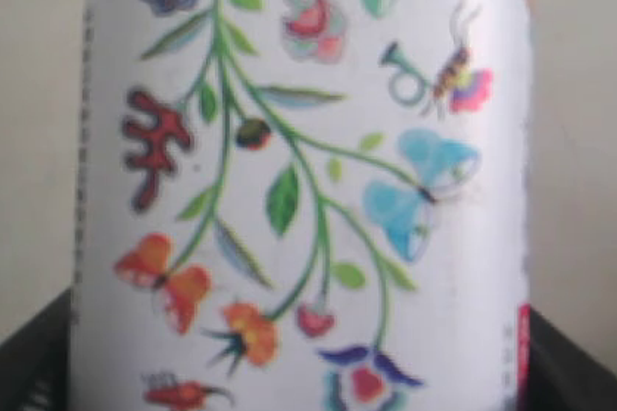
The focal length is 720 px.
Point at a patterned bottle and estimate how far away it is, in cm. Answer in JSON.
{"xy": [302, 277], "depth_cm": 8.7}
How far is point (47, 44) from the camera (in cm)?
23.9
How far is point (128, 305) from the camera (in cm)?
8.8
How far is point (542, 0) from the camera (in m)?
0.243
